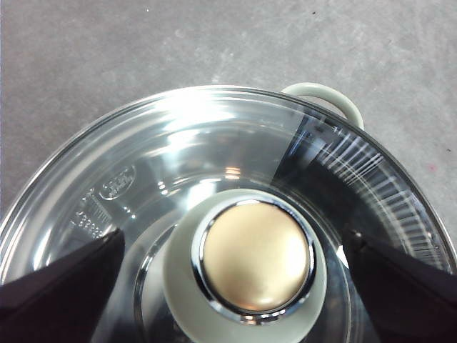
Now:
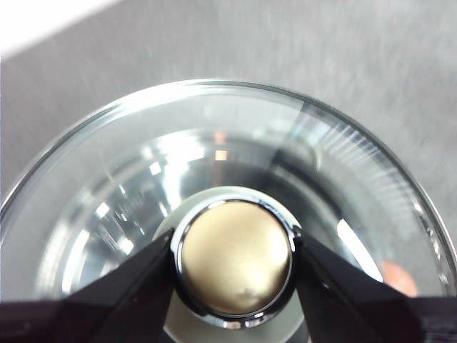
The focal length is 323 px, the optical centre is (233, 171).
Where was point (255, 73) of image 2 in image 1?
[272, 39]
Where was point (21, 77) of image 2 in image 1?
out of view
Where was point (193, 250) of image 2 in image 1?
moved
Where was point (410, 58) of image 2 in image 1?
[449, 29]
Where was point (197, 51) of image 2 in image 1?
[204, 11]
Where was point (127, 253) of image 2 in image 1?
hidden
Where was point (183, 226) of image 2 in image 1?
moved
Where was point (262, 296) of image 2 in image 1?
moved
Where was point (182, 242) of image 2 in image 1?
moved
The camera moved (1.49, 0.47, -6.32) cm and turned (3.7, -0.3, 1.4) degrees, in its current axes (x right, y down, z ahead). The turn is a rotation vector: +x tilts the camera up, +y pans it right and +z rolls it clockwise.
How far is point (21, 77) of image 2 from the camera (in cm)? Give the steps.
In image 1: out of view, so can't triangulate
Depth by eye ≈ 45.7 cm
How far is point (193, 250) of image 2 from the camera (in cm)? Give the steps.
In image 1: it moved, so can't triangulate
Depth by eye ≈ 10.4 cm
